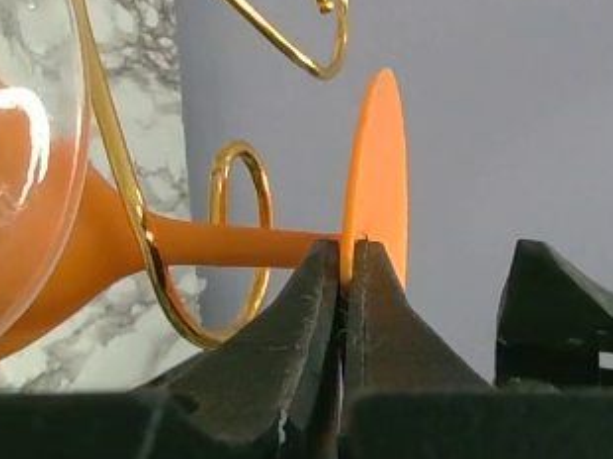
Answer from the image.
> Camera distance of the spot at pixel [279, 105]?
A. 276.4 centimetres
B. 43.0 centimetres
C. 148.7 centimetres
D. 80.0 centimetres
D
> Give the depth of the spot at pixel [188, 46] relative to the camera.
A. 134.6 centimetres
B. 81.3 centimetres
B
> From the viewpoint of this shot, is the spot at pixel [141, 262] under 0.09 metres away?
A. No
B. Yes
A
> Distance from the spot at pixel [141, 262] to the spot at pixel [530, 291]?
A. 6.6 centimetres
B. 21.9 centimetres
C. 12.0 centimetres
B
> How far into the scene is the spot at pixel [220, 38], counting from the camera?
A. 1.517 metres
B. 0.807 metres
B
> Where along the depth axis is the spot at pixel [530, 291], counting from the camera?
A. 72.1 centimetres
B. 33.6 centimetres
B
